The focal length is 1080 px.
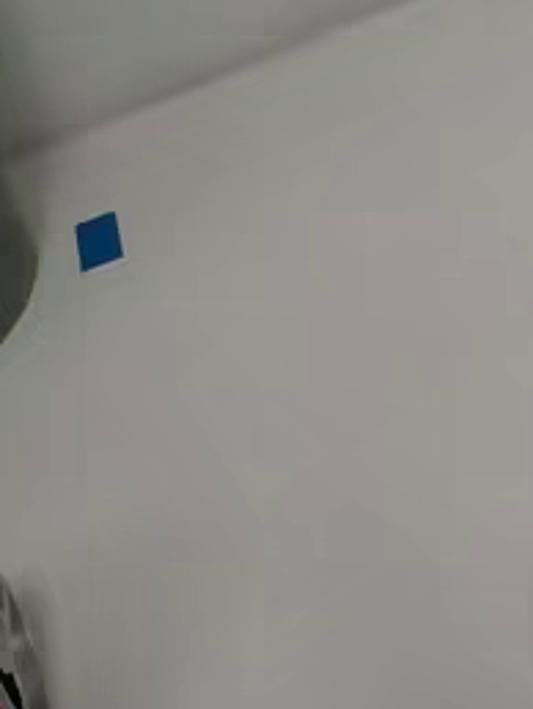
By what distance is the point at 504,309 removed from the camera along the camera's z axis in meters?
0.36

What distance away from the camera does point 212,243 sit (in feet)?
1.43

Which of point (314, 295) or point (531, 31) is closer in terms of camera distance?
point (314, 295)

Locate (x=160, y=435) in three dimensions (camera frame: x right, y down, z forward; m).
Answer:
(-0.036, 0.026, 0.364)

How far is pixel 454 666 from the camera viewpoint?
275 mm

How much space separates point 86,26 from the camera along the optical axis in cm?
50.0

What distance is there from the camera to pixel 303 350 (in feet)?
1.23

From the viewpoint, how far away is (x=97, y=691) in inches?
11.77

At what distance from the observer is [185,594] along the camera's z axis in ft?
1.03

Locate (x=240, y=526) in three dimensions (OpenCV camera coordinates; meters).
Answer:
(-0.008, 0.050, 0.326)

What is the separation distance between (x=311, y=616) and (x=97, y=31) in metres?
0.32

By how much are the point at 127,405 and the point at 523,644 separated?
161 mm

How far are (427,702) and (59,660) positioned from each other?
0.339ft

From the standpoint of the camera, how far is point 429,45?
1.673ft

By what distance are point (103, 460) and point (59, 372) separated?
0.06 metres

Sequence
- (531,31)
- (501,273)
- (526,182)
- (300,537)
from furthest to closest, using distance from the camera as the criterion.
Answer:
1. (531,31)
2. (526,182)
3. (501,273)
4. (300,537)

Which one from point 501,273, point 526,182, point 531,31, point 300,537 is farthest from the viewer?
point 531,31

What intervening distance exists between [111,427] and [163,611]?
3.19 inches

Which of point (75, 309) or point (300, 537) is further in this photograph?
point (75, 309)

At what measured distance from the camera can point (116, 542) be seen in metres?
0.34

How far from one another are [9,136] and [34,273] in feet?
0.38

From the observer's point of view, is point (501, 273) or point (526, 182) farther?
point (526, 182)

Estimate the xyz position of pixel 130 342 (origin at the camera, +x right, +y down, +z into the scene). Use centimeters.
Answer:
(-5.1, -0.5, 40.5)
